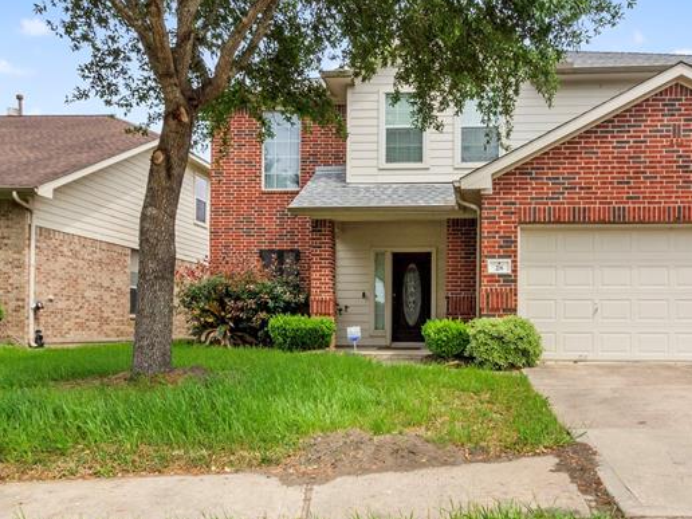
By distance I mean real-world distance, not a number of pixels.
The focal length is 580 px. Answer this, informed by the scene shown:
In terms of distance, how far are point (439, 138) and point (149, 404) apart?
9368 mm

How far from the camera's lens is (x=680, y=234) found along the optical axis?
893 centimetres

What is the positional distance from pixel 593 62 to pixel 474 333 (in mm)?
8205

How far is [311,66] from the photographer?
8.71 metres

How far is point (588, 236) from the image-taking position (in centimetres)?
931

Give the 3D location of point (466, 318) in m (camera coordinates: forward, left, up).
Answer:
(11.55, -2.49, -1.22)

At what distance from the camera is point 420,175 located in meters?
12.6

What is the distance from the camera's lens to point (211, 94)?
6.95 metres

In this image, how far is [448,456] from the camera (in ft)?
12.4

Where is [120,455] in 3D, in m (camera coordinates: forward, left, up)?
(4.05, 1.49, -1.33)

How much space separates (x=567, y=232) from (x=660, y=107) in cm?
249

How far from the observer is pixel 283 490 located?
10.9ft

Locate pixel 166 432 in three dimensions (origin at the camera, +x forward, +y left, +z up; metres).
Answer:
(4.30, 1.26, -1.26)

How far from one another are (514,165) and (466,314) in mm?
3461

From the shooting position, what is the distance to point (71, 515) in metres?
3.10

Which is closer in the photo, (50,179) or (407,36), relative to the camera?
(407,36)

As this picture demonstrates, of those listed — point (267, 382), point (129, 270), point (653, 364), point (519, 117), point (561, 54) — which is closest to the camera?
point (267, 382)

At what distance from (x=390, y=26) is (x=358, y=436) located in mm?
5372

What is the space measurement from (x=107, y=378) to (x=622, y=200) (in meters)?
7.77

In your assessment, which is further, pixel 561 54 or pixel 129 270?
pixel 129 270

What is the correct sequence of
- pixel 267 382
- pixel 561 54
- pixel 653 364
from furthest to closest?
pixel 653 364 > pixel 561 54 > pixel 267 382

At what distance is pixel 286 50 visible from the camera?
8.46 meters

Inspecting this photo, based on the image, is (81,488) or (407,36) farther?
(407,36)
